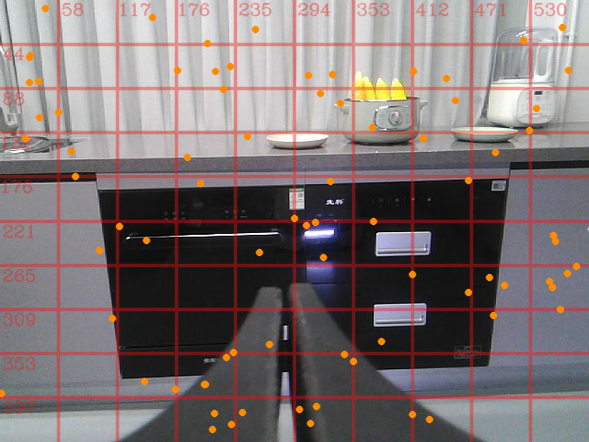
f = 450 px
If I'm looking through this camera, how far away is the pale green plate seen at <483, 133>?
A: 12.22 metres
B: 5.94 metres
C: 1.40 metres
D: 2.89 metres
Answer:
C
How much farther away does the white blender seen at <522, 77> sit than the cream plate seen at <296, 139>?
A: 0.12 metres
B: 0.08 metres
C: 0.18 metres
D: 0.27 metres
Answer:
D
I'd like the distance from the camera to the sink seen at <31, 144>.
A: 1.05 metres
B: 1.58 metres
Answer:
B
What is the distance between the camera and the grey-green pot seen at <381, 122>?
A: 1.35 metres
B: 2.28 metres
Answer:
A
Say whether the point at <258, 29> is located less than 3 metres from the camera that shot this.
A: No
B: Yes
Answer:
B
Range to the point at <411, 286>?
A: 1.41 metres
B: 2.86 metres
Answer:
A
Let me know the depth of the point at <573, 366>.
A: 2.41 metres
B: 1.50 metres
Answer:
B
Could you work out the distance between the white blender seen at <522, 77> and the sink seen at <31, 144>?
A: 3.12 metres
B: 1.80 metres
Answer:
B
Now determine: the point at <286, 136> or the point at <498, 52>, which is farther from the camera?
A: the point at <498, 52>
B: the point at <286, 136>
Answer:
A
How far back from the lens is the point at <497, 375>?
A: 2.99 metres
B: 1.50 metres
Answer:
B
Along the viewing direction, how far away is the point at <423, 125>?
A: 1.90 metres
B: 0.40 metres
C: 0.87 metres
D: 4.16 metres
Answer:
A
